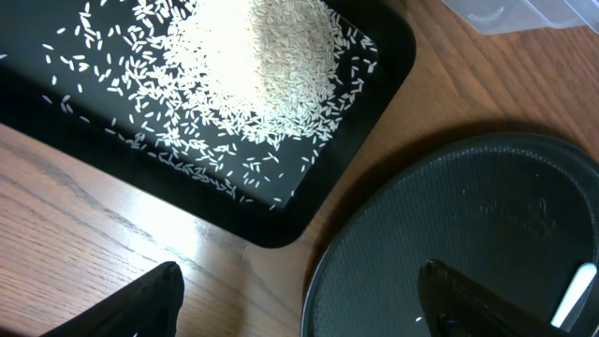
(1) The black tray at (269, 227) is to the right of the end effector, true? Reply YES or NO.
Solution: NO
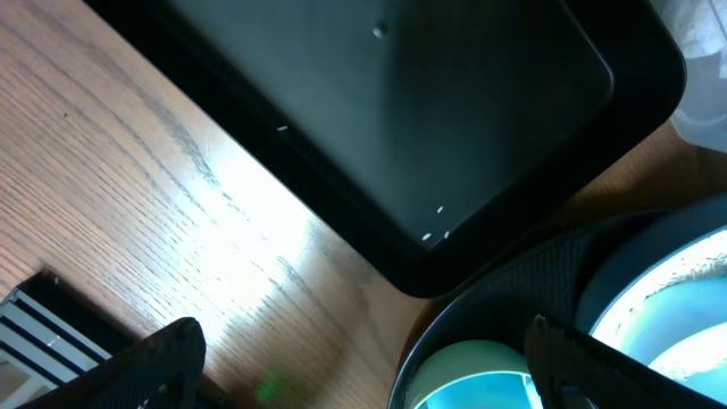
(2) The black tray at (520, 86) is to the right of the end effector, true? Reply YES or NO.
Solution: YES
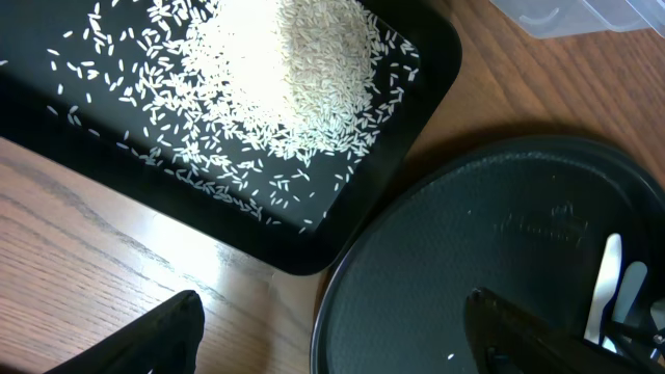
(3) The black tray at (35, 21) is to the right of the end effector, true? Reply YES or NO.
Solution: NO
